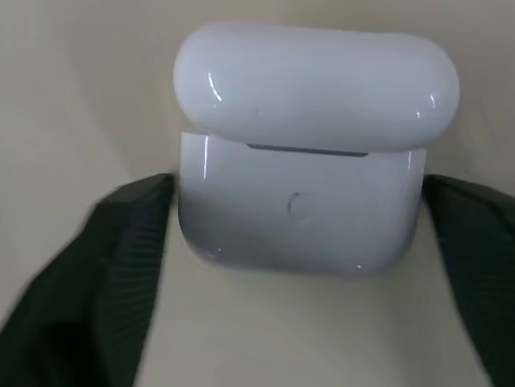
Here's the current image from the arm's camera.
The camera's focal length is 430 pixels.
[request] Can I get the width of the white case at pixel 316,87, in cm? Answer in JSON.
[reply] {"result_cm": 5}
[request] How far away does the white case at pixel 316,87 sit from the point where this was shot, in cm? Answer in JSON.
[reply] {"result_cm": 7}
